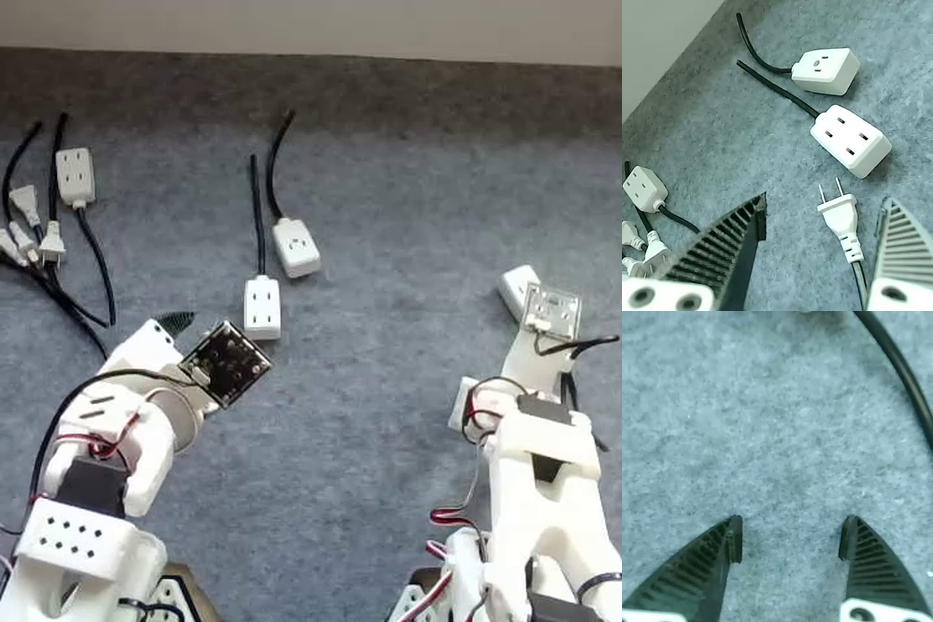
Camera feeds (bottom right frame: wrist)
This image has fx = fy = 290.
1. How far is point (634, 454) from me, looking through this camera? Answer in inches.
about 5.0 inches
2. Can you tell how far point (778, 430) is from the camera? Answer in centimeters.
about 12.6 centimeters
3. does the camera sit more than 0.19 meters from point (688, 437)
no
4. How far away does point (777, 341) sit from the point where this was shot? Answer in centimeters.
about 12.4 centimeters
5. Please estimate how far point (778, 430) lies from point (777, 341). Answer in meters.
about 0.037 meters
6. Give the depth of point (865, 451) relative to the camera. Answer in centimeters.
about 12.7 centimeters
